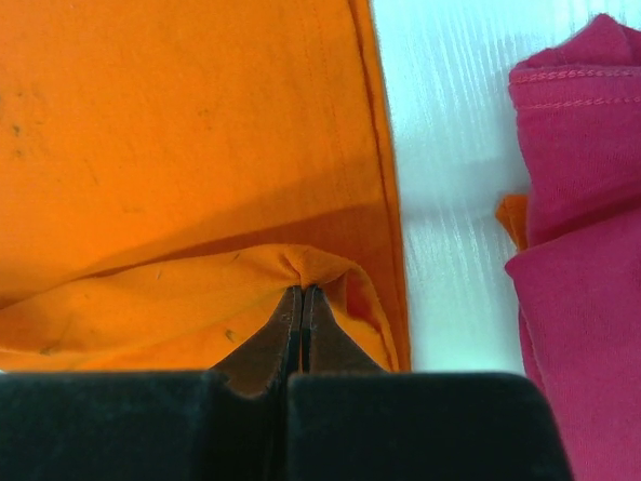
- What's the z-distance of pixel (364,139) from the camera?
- 6.7 in
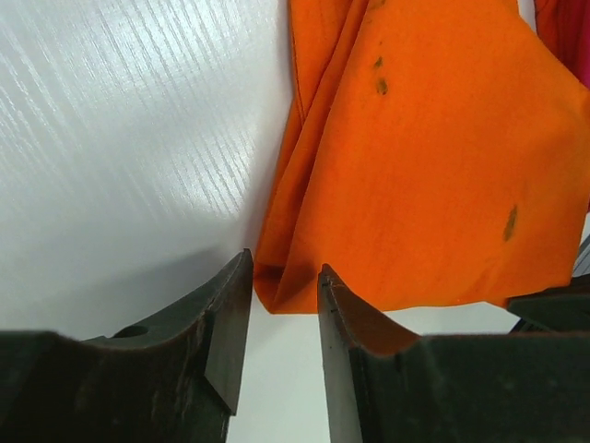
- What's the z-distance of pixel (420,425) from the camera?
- 1.6 in
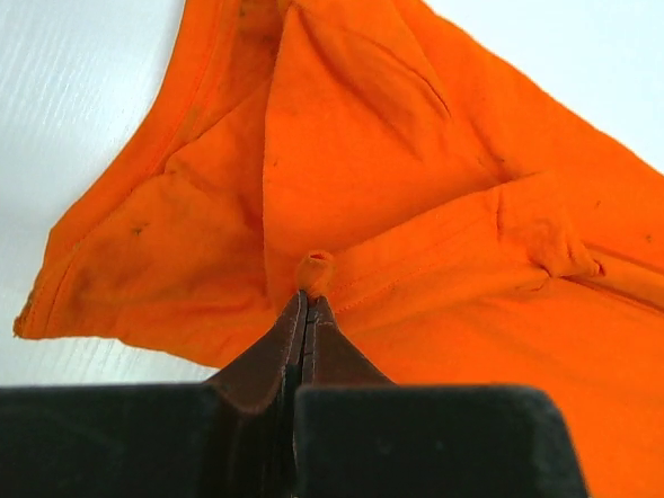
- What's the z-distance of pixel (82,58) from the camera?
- 7.8 in
